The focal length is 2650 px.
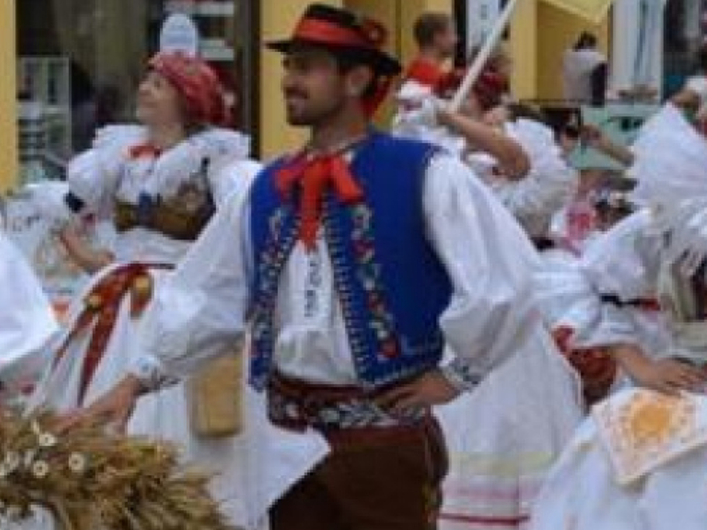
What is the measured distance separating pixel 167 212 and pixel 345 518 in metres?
3.06

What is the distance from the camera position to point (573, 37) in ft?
69.3

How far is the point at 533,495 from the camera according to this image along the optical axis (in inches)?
315

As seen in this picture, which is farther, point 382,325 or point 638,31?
point 638,31

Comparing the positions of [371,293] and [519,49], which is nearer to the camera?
[371,293]

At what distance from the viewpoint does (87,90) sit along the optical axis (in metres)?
16.9

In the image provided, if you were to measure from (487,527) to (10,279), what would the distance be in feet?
7.08

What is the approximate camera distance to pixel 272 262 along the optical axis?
595 centimetres

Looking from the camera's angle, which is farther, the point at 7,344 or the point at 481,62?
the point at 481,62

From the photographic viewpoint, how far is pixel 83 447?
601cm

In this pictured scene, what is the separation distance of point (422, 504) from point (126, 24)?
11.7m

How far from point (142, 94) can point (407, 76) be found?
1.04 m

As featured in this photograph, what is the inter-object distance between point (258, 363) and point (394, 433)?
389 mm

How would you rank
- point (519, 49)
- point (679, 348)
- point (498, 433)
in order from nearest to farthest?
point (679, 348) → point (498, 433) → point (519, 49)

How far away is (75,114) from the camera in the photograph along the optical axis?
16801 millimetres

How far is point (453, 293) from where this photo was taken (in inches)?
228

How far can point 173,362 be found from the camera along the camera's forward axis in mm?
6155

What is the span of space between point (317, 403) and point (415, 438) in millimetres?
232

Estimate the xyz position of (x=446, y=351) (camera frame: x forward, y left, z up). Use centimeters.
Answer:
(592, -21, -19)

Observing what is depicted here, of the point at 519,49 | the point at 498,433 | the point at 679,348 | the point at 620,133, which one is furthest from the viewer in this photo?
the point at 519,49

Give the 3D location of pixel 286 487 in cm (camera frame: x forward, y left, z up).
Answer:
(593, 15, -50)

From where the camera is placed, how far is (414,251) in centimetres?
583

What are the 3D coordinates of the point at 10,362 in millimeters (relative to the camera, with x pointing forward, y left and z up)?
(6227, 809, -229)
